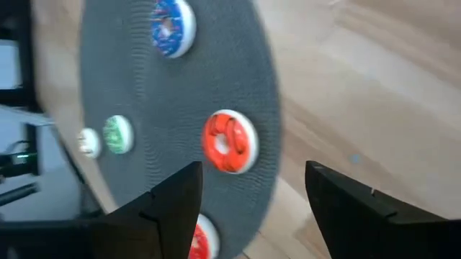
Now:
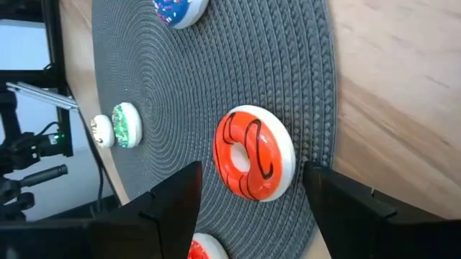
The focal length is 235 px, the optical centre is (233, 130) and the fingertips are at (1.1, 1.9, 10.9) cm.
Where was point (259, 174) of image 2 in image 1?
[235, 154]
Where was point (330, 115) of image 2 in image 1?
[277, 113]
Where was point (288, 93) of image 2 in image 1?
[251, 100]
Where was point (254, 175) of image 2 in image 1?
[232, 155]
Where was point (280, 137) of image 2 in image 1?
[248, 128]
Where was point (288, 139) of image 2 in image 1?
[253, 129]
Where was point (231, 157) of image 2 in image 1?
[216, 145]
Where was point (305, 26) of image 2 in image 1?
[260, 59]
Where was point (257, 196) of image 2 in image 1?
[234, 169]
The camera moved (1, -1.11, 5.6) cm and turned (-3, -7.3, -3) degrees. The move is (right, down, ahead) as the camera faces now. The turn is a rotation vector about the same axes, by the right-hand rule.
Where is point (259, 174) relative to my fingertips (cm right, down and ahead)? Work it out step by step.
In image 1: (235, 154)
Lens distortion: small
Corrected for the turn = (235, 154) rotated by (3, 7.3, 3) degrees = (264, 143)
Shift in y = 143 - 174 = -31 px
Pixels from centre = 143 - 130 = 13 px
Depth = (focal length * move down - pixels from centre * move ahead) / shift = (235 * (-1.11) - 13 * 5.6) / (-31) = (-260.85 - 72.8) / (-31) = -333.65 / (-31) = 10.8 cm
Right of the camera = (x - centre x) * depth / focal length = (259 - 233) * 10.8 / 235 = 1.2 cm
Down from the camera = (y - centre y) * depth / focal length = (174 - 130) * 10.8 / 235 = 2.0 cm
Offset = (right, down, depth) - fingertips = (1.2, 2.0, 10.8) - (1.1, 1.9, 10.9) = (0.1, 0.1, -0.1) cm
Between the fingers? yes
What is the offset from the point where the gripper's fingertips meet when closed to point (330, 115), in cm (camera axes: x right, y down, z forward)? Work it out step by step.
In image 1: (277, 113)
Lens distortion: small
Corrected for the turn = (277, 113) rotated by (3, 7.3, 3) degrees = (310, 103)
Shift in x = 310 - 330 = -20 px
Pixels from centre = 310 - 233 = 77 px
Depth = (focal length * move right - pixels from centre * move ahead) / shift = (235 * 1 - 77 * 5.6) / (-20) = (235 - 431.2) / (-20) = -196.2 / (-20) = 9.8 cm
Right of the camera = (x - centre x) * depth / focal length = (330 - 233) * 9.8 / 235 = 4.0 cm
Down from the camera = (y - centre y) * depth / focal length = (115 - 130) * 9.8 / 235 = -0.6 cm
Offset = (right, down, depth) - fingertips = (4.0, -0.6, 9.8) - (1.1, 1.9, 10.9) = (2.9, -2.5, -1.1) cm
Between the fingers? no
